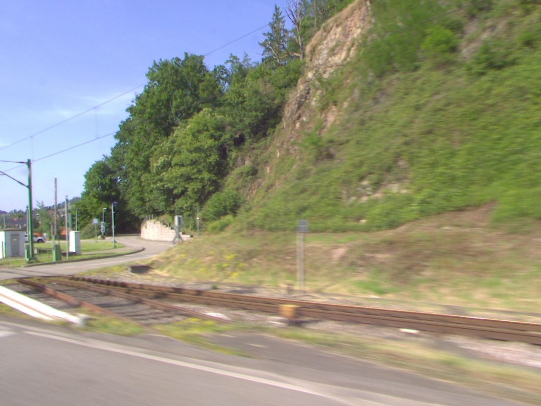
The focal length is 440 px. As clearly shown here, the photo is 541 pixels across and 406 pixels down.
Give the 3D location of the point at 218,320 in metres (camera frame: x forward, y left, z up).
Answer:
(8.80, 1.06, -2.29)

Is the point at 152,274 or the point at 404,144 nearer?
the point at 404,144

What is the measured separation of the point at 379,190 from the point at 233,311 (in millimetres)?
12071

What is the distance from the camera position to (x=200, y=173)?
66.0m

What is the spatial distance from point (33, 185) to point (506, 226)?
3264cm

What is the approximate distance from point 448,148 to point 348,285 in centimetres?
850

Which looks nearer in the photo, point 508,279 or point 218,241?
point 508,279

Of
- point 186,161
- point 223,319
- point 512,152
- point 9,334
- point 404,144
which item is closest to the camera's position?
point 9,334

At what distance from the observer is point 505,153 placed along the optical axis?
16419 millimetres

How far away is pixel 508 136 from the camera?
17149 millimetres

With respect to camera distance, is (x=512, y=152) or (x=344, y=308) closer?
(x=344, y=308)

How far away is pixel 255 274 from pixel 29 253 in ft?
88.9

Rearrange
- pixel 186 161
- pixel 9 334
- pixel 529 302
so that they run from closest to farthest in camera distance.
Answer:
pixel 9 334, pixel 529 302, pixel 186 161

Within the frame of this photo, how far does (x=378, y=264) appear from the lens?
14.5 meters

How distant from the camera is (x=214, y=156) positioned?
59.6 m

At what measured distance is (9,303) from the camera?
9.13m

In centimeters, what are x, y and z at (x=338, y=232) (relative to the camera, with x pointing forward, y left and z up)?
(1959, -310, -127)

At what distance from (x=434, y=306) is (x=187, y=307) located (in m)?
6.38

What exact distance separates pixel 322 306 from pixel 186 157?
51147 mm

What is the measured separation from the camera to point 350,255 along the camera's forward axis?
15824 millimetres

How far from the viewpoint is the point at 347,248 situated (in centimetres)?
1643

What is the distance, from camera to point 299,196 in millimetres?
24085

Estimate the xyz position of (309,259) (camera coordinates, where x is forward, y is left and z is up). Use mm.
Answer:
(17158, -1562, -2159)
